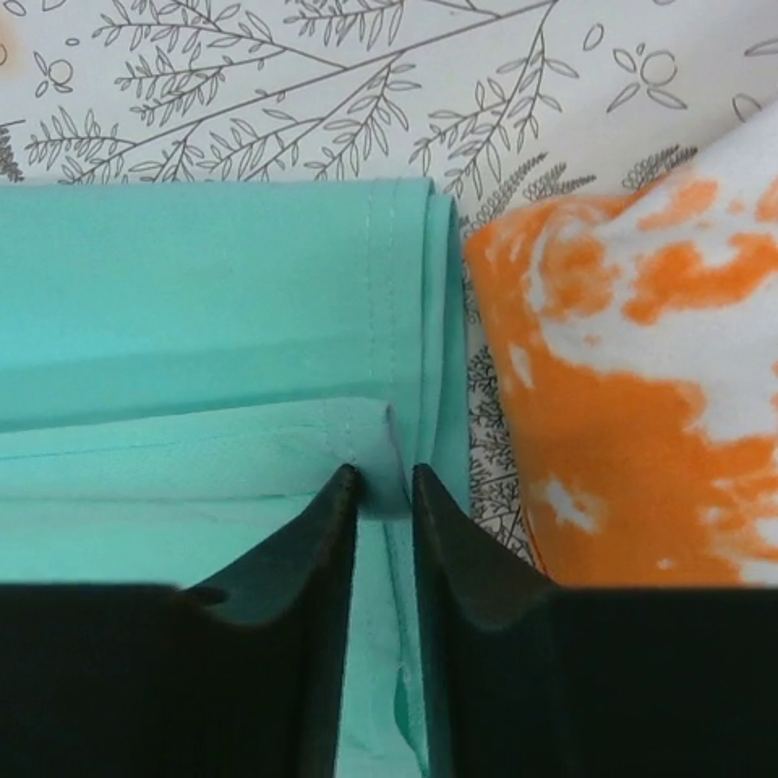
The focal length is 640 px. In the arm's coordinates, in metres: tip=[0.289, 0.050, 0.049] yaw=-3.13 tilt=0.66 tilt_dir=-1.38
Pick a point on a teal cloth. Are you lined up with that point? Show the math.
Teal cloth: at (123, 376)
Where the gripper would land if lowered vertically: (394, 453)
Gap right in the picture ≈ -0.078 m
Gap up in the picture ≈ 0.018 m
Picture right, in the arm's axes = (cos(yaw), sin(yaw)) = (cos(-3.13), sin(-3.13)) = (-1.000, -0.012)
Picture up, in the arm's axes = (-sin(yaw), cos(yaw)) = (0.012, -1.000)
Move = gap right · picture right + gap up · picture up = -0.078 · (-1.000, -0.012) + 0.018 · (0.012, -1.000) = (0.078, -0.017) m
Goal = tip + move = (0.289, 0.050) + (0.078, -0.017) = (0.367, 0.033) m
Distance to move = √(0.078² + (-0.017)²) = 0.080 m
Lined up (within 0.02 m)? 0.080 ≥ 0.02, so no
